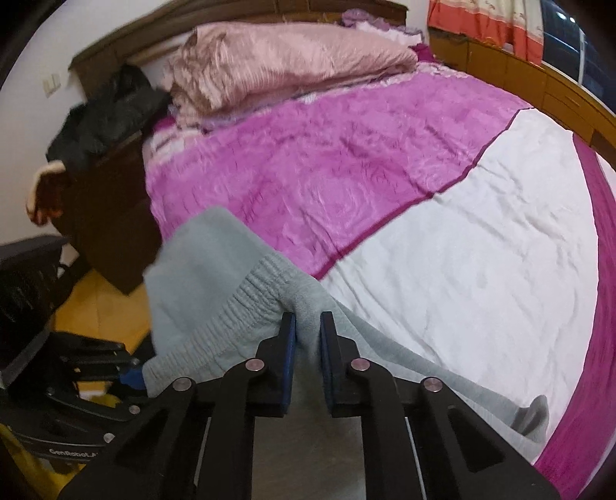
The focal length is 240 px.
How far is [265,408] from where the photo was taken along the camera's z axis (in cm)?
6.3

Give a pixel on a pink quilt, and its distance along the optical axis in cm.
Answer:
(285,65), 41.4 cm

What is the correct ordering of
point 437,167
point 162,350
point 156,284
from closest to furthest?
point 162,350
point 156,284
point 437,167

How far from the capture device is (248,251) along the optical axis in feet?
0.642

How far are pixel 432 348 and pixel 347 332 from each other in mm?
88

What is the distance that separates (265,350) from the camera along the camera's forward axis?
88 mm

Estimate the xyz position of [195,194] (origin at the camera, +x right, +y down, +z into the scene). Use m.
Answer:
(-0.146, -0.084, 0.278)

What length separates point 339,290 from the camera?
188 millimetres

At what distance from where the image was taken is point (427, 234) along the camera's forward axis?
213 millimetres

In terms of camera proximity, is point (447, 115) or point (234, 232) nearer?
point (234, 232)

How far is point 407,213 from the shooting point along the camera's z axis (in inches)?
9.14

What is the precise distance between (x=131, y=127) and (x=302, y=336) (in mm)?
769

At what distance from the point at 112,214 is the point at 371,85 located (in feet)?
3.043

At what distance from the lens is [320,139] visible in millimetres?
343

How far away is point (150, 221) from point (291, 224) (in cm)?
73.8

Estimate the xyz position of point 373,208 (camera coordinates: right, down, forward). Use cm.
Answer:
(7.0, -5.3, 24.1)

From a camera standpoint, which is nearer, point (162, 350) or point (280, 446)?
point (280, 446)

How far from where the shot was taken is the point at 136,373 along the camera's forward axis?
0.117 meters
